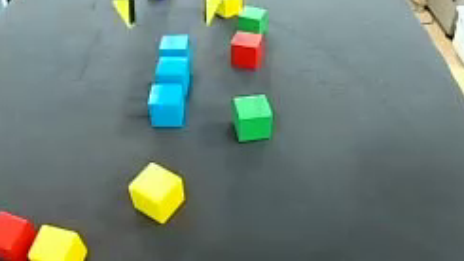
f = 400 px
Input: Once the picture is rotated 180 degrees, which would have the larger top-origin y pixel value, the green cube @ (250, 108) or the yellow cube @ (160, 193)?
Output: the green cube
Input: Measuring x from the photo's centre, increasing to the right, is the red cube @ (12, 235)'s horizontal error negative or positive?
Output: negative
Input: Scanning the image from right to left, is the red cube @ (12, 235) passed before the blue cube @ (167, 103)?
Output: no
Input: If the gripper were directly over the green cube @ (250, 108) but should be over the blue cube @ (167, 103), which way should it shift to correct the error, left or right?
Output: left
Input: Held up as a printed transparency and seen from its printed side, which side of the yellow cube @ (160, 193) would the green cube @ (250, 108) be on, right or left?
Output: right
